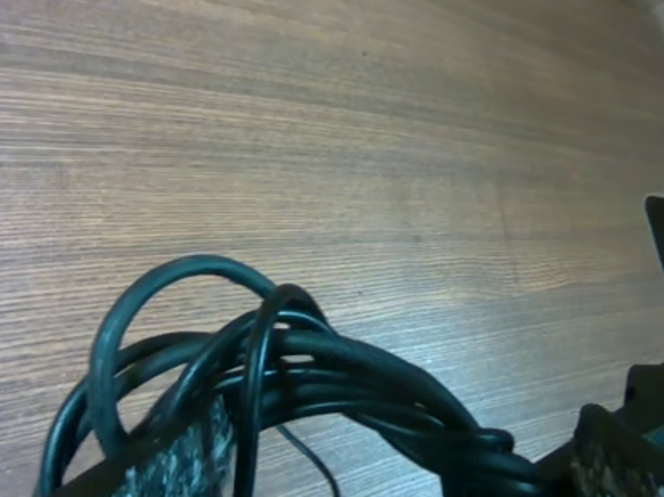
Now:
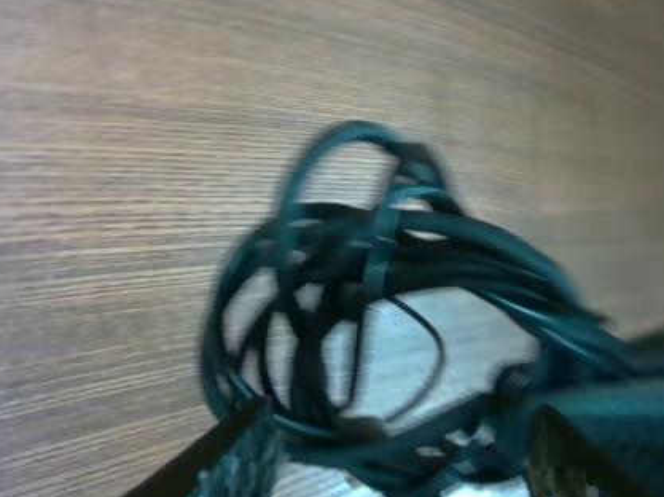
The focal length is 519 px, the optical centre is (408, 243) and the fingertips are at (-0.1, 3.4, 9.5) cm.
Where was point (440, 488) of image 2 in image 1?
out of view
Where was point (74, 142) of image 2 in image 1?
[46, 287]
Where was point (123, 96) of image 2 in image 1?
[92, 240]
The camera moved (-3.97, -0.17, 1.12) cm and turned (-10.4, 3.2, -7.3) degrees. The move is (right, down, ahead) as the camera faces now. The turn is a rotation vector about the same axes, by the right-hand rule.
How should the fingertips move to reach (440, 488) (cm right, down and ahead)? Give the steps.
Same point in image 1: out of view, so can't triangulate
Depth ≈ 14.1 cm
Right of the camera = (x − centre x) × depth / focal length = (440 − 408) × 14.1 / 519 = 0.9 cm
Down from the camera = (y − centre y) × depth / focal length = (488 − 243) × 14.1 / 519 = 6.7 cm
From the fingertips = (right, down, depth) − fingertips = (0.9, 6.7, 14.1) − (-0.1, 3.4, 9.5) = (1.0, 3.3, 4.6) cm
Between the fingers? no
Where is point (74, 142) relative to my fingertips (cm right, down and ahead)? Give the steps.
Same point in image 1: (46, 287)
Lens distortion: small
With the camera's turn undone = (46, 287) rotated by (10.4, -3.2, 7.3) degrees = (1, 142)
Disparity in x = 1 − 74 = -73 px
Pixels from centre = 1 − 408 = -407 px
Depth = (focal length × move right − pixels from centre × move ahead) / disparity = (519 × (-3.97) − (-407) × 1.12) / (-73) = (-2060.43 − (-455.84)) / (-73) = -1604.59 / (-73) = 22.0 cm
Right of the camera ≈ -14.4 cm
Down from the camera ≈ -4.3 cm
From the fingertips = (right, down, depth) − fingertips = (-14.4, -4.3, 22.0) − (-0.1, 3.4, 9.5) = (-14.3, -7.7, 12.5) cm
Between the fingers? no
